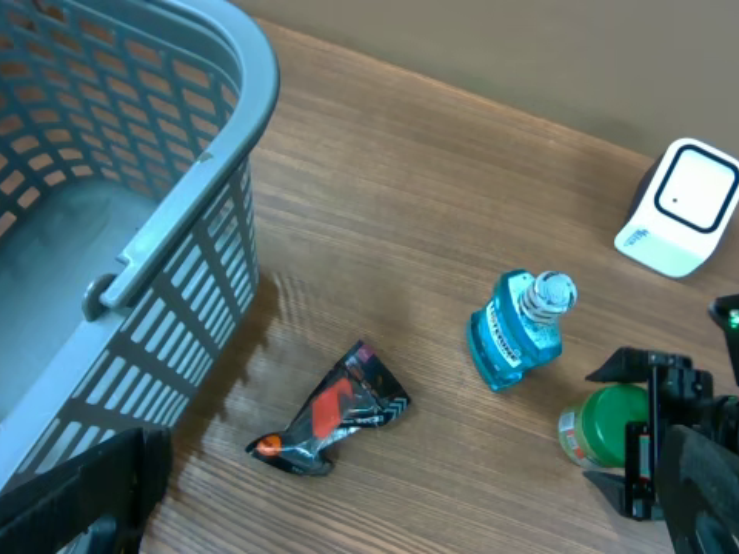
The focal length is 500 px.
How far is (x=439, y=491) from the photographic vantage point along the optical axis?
1.459 ft

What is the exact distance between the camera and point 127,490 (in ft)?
0.29

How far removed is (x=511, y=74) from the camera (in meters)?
0.61

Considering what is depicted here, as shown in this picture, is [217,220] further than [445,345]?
No

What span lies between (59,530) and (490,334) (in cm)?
38.9

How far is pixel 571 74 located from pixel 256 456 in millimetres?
536

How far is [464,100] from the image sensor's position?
63.1 cm

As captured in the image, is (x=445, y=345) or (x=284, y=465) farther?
(x=445, y=345)

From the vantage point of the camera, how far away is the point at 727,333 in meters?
0.29

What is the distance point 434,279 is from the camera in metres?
0.53

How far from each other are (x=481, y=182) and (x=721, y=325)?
334 mm

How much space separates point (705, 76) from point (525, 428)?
1.394 feet

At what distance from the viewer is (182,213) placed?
0.23m

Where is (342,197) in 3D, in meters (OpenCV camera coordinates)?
(-0.029, -0.089, 0.565)

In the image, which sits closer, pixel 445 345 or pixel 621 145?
pixel 445 345

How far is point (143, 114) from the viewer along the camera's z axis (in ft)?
1.27

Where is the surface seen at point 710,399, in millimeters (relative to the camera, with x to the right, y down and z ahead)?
(238, 86, 328)
